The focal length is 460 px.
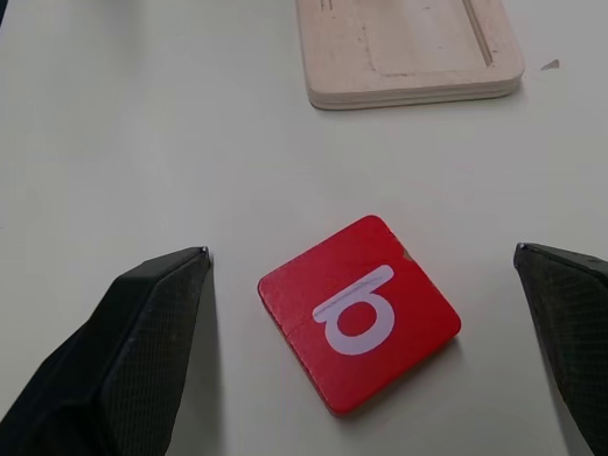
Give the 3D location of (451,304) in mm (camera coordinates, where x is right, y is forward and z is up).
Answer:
(33, 104, -17)

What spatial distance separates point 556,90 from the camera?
0.437 ft

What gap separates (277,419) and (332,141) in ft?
0.233

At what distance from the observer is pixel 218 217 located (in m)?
0.115

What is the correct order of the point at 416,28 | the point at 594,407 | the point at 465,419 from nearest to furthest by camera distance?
the point at 594,407, the point at 465,419, the point at 416,28

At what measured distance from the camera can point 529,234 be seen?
0.112 meters

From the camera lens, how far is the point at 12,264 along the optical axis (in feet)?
0.367

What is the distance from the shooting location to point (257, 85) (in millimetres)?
133

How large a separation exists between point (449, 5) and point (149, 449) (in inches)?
5.71

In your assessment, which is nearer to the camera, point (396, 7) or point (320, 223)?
point (320, 223)

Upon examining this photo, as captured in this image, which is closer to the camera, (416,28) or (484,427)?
(484,427)

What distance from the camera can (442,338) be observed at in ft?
0.306

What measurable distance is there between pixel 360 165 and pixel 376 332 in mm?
47

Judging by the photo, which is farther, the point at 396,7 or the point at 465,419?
the point at 396,7

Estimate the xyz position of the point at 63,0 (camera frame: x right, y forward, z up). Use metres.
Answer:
(-0.079, 0.151, 0.075)

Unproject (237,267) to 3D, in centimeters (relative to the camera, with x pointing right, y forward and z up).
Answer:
(-1.6, 10.9, -0.9)

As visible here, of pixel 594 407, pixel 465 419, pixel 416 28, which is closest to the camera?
pixel 594 407

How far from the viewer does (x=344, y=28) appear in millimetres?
139

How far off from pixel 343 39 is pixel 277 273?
0.078 meters

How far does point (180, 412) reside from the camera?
0.096 m

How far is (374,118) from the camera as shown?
128mm
